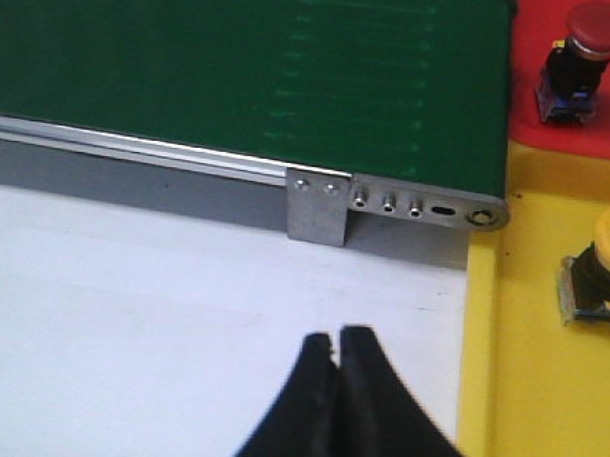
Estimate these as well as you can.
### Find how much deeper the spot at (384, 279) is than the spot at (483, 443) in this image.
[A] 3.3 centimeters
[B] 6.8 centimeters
[B] 6.8 centimeters

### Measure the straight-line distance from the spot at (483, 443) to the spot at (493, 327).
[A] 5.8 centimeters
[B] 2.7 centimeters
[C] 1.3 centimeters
[A] 5.8 centimeters

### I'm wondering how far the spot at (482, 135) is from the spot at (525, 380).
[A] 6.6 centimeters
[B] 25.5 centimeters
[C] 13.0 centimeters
[C] 13.0 centimeters

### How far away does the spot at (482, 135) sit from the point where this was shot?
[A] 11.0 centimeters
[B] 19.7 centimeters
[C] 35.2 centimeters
[C] 35.2 centimeters

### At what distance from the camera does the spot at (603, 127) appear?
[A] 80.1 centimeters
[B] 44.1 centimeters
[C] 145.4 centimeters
[B] 44.1 centimeters

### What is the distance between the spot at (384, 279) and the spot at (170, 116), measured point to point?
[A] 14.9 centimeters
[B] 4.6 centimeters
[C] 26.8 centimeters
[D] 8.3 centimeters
[A] 14.9 centimeters

